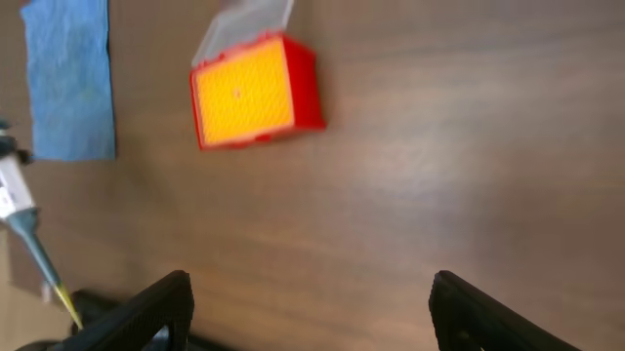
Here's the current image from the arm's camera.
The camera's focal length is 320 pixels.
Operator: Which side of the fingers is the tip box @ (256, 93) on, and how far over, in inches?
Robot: left: 2.2 in
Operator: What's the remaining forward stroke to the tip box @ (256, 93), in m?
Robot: about 0.224 m
